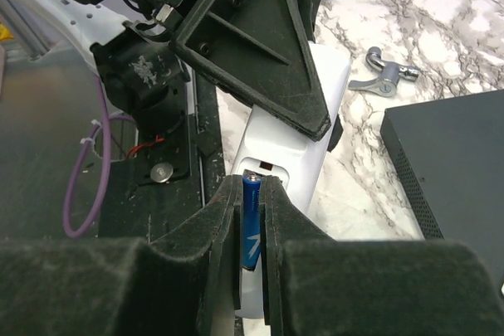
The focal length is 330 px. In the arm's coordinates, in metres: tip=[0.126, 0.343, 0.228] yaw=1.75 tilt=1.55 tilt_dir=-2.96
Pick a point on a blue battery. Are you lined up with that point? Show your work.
Blue battery: at (252, 180)
Spot straight below the gripper: (282, 299)
Gap right in the image: about 0.000 m
Gap up in the image: about -0.004 m
Image right, in the arm's axes = (cos(yaw), sin(yaw)) = (cos(1.75), sin(1.75)) = (-0.178, 0.984)
Image up, in the arm's axes = (-sin(yaw), cos(yaw)) = (-0.984, -0.178)
Move = gap right * image right + gap up * image up = 0.000 * (-0.178, 0.984) + (-0.004) * (-0.984, -0.178) = (0.004, 0.001) m
Target = tip + move = (0.126, 0.343) + (0.004, 0.001) = (0.130, 0.344) m
Distance to move = sqrt(0.004^2 + 0.001^2) = 0.004 m
Lined up (within 0.02 m)? 0.004 < 0.02, so yes
